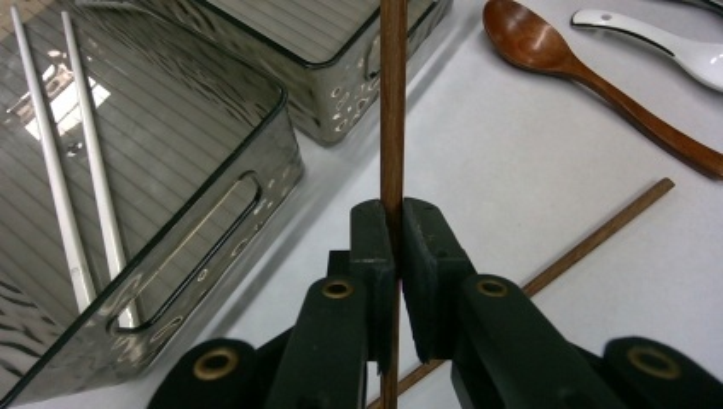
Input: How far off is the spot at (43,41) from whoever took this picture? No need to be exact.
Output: Roughly 26 cm.
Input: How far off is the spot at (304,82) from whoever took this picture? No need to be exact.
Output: Roughly 17 cm.
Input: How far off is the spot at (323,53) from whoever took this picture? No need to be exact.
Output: Roughly 25 cm.
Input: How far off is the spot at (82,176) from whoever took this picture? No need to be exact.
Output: Roughly 22 cm.
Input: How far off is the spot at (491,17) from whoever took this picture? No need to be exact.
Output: Roughly 24 cm.
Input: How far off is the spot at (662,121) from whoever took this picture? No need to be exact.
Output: Roughly 23 cm.
